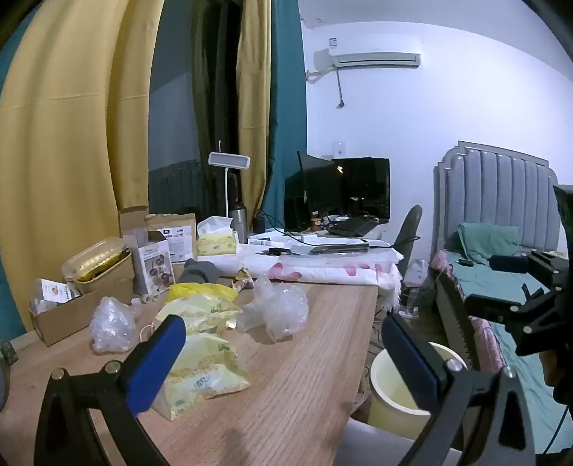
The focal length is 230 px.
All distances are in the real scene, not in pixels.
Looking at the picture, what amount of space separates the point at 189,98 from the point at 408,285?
6.491 ft

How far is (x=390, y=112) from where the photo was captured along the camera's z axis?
1.640 metres

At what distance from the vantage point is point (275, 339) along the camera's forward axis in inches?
12.90

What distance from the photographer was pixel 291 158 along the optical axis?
1209 mm

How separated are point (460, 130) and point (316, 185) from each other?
1465mm

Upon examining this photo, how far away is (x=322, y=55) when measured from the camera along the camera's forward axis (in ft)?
5.696

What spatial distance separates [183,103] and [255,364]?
1.150 metres

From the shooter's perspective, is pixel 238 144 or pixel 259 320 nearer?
pixel 259 320

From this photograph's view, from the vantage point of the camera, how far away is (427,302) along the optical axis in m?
1.536

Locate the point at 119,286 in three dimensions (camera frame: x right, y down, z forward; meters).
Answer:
(-0.365, 0.110, 0.399)

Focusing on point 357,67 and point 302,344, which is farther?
point 357,67

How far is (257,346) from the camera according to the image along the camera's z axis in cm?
31.4

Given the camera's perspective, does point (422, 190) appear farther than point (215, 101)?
Yes

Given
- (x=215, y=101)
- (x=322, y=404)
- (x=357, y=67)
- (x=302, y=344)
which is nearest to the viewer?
(x=322, y=404)

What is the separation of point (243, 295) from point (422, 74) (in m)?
2.249

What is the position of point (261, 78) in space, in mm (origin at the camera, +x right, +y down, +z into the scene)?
(-106, -687, 854)

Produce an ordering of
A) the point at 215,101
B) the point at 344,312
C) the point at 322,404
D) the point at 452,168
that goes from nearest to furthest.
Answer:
1. the point at 322,404
2. the point at 344,312
3. the point at 215,101
4. the point at 452,168

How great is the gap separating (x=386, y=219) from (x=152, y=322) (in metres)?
1.571

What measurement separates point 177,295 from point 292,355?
8.81 inches

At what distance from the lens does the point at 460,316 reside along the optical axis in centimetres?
88.9

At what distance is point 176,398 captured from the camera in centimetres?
17.9

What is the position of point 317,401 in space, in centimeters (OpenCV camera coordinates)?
(3.5, 18.5, 20.6)

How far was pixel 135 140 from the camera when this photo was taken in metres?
0.447
